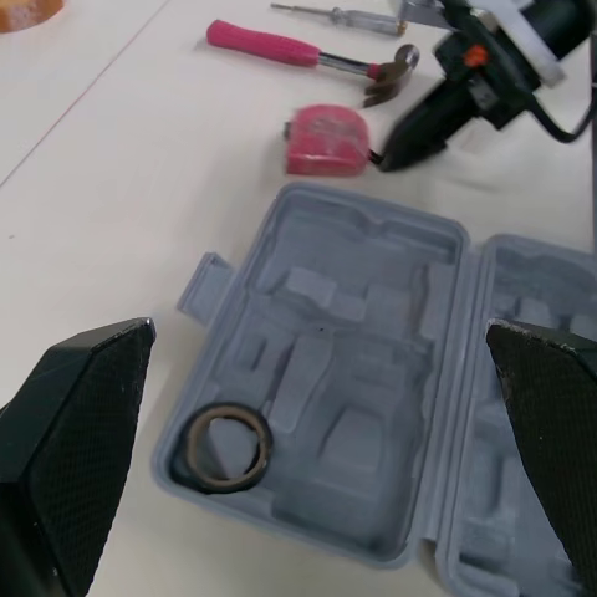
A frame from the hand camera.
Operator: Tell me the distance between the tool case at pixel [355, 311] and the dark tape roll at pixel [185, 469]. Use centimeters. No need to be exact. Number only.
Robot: 12
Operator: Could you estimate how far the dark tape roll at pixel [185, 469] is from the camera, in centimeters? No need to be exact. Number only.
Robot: 22
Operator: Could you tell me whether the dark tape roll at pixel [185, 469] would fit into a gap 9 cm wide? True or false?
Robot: true
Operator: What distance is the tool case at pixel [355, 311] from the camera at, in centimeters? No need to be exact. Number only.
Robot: 27
